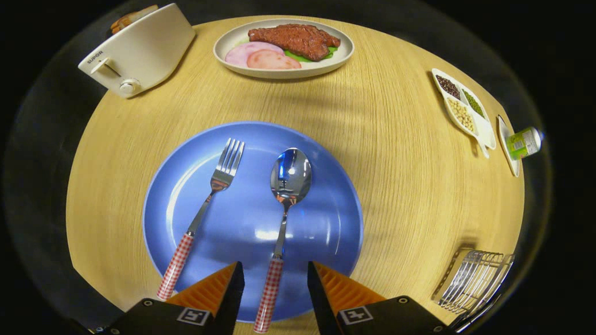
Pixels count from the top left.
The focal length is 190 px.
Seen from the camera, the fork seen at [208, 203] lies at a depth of six inches.
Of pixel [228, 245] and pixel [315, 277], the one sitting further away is pixel [228, 245].
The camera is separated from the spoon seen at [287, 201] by six inches.
